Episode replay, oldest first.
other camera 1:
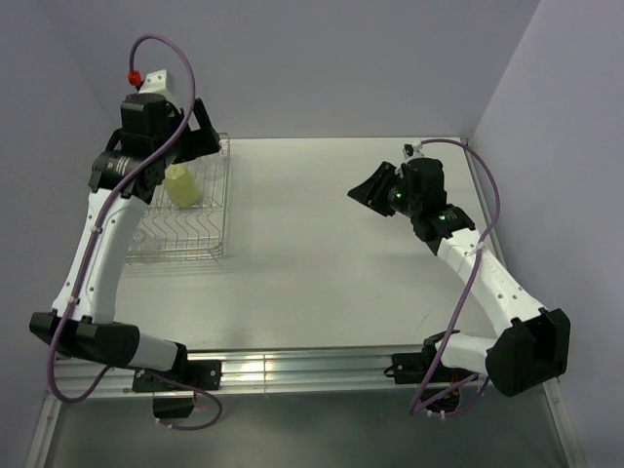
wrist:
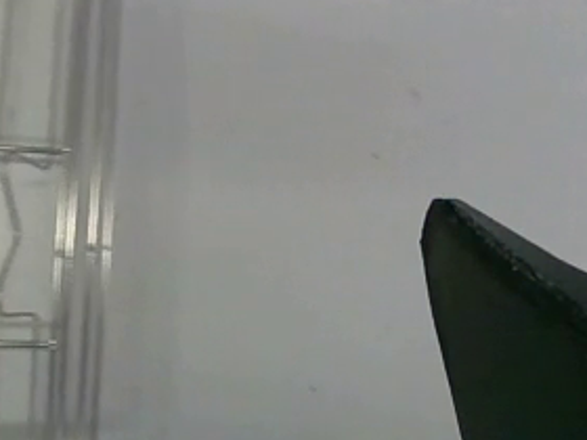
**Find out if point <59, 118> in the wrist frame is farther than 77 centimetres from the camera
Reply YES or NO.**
NO

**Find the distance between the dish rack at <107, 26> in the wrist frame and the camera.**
It's about 50.7 centimetres away.

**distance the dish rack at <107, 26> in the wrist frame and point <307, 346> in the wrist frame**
That's roughly 23.9 centimetres.

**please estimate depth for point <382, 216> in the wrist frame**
I'd say 55.7 centimetres.

